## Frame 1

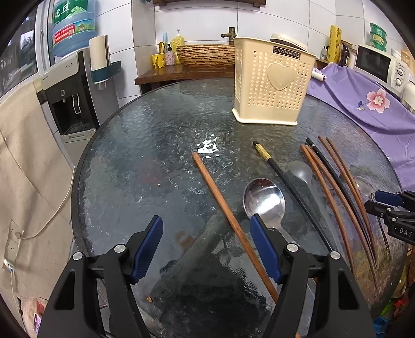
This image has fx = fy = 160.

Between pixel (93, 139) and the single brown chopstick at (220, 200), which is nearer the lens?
The single brown chopstick at (220, 200).

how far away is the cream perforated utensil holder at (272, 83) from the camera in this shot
218 millimetres.

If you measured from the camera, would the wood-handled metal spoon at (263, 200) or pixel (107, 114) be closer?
The wood-handled metal spoon at (263, 200).

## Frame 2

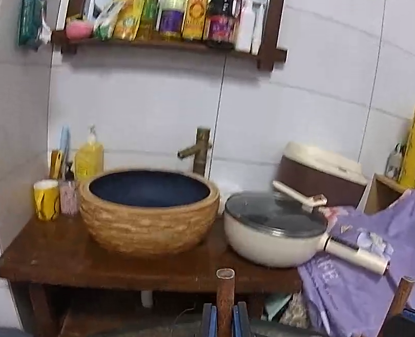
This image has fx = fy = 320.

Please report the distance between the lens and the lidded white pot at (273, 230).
717 millimetres.

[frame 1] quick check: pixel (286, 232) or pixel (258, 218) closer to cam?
Pixel (258, 218).

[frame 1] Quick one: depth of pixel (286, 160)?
208 millimetres.

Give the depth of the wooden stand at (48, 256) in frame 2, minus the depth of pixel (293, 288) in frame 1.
664 millimetres.

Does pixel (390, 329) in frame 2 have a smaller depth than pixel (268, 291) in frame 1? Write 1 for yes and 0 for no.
0

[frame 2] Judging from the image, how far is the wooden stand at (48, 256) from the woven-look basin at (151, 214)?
306 millimetres.

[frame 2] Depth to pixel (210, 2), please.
899 millimetres.

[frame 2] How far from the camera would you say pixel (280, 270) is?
766 millimetres.

